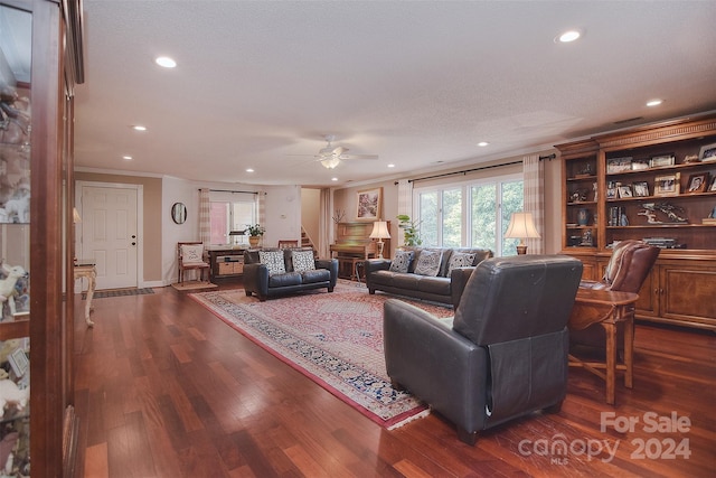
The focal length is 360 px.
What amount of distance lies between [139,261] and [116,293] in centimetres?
105

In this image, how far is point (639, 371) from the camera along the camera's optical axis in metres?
2.82

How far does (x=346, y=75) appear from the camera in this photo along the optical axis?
2.83 meters

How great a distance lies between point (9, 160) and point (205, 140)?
3.82 meters

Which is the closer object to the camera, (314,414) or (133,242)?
(314,414)

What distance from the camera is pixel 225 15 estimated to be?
204 cm

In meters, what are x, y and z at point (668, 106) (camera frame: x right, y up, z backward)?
(3.21, 1.36, -3.69)

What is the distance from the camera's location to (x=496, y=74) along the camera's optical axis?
285 cm

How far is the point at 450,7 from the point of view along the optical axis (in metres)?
1.98

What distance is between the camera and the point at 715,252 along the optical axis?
3707mm

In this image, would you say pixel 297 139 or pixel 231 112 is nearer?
pixel 231 112

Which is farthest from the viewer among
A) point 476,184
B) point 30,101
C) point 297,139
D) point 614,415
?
point 476,184

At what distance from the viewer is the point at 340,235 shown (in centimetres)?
941

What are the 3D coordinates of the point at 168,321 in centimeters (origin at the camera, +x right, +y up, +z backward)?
(-233, -102, -439)

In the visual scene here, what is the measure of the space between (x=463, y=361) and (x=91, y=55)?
10.2 ft

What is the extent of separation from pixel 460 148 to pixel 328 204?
16.6ft

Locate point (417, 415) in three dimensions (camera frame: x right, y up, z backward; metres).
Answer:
(0.36, -1.05, -2.12)

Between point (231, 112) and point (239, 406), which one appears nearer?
point (239, 406)

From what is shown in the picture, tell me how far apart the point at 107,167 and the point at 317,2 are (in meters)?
6.45

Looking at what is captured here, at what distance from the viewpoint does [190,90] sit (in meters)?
3.09

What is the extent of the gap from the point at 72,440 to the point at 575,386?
3.05m

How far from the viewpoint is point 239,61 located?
2584 millimetres

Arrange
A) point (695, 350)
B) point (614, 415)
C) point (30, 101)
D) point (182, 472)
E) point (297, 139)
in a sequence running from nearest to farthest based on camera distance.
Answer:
point (30, 101) → point (182, 472) → point (614, 415) → point (695, 350) → point (297, 139)
